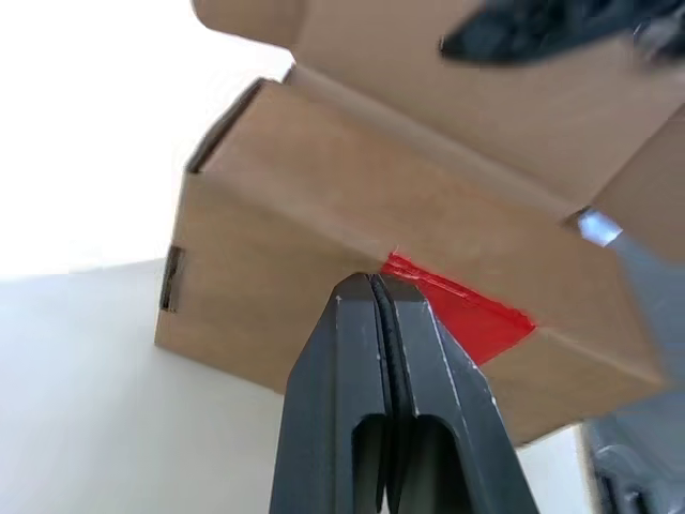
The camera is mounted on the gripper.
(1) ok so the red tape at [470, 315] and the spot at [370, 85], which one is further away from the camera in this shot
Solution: The spot at [370, 85] is the more distant one.
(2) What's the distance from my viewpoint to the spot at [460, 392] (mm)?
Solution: It's about 60 mm away.
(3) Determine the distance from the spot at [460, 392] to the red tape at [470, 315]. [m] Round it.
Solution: It comes to 0.05 m.
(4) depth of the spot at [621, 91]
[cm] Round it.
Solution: It's 15 cm away.
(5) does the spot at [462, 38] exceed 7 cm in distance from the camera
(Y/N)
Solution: Y
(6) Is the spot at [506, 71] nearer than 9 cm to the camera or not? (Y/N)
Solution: N
